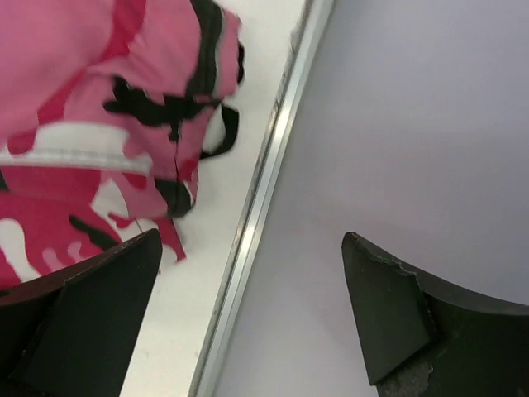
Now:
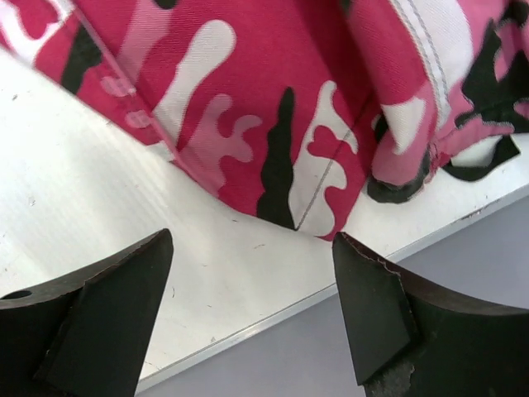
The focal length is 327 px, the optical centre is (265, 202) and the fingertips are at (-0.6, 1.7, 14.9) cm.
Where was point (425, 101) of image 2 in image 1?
[111, 179]
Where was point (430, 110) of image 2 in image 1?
[120, 179]
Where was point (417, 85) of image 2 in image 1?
[96, 180]
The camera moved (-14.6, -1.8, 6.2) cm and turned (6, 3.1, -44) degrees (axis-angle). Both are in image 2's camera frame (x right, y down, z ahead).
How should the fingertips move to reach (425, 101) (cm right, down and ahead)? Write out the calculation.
Match in image 1: (111, 179)
Lens distortion: small
Without the rotation = (111, 179) rotated by (-6, -3.1, 44) degrees = (141, 103)
Parallax in x = 141 - 425 = -284 px
Pixels from centre = 141 - 265 = -124 px
Depth = (focal length · move right - pixels from centre · move ahead) / parallax = (327 · (-14.6) - (-124) · 6.2) / (-284) = (-4774.2 - (-768.8)) / (-284) = -4005.4 / (-284) = 14.1 cm
Right of the camera = (x - centre x) · depth / focal length = (425 - 265) · 14.1 / 327 = 6.9 cm
Down from the camera = (y - centre y) · depth / focal length = (101 - 202) · 14.1 / 327 = -4.4 cm
From the fingertips = (right, down, depth) - fingertips = (6.9, -4.4, 14.1) - (-0.6, 1.7, 14.9) = (7.5, -6.1, -0.8) cm
Between the fingers? no
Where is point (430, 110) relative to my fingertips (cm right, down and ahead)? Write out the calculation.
Match in image 1: (120, 179)
Lens distortion: small
Without the rotation = (120, 179) rotated by (-6, -3.1, 44) degrees = (148, 109)
Parallax in x = 148 - 430 = -282 px
Pixels from centre = 148 - 265 = -117 px
Depth = (focal length · move right - pixels from centre · move ahead) / parallax = (327 · (-14.6) - (-117) · 6.2) / (-282) = (-4774.2 - (-725.4)) / (-282) = -4048.8 / (-282) = 14.4 cm
Right of the camera = (x - centre x) · depth / focal length = (430 - 265) · 14.4 / 327 = 7.3 cm
Down from the camera = (y - centre y) · depth / focal length = (110 - 202) · 14.4 / 327 = -4.1 cm
From the fingertips = (right, down, depth) - fingertips = (7.3, -4.1, 14.4) - (-0.6, 1.7, 14.9) = (7.9, -5.8, -0.5) cm
Between the fingers? no
